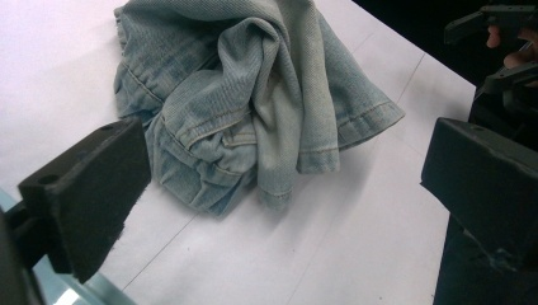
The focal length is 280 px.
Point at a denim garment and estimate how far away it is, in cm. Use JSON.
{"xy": [268, 108], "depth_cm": 20.4}
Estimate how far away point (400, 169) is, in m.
0.31
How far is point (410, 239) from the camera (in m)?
0.26
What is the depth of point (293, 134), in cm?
19.1
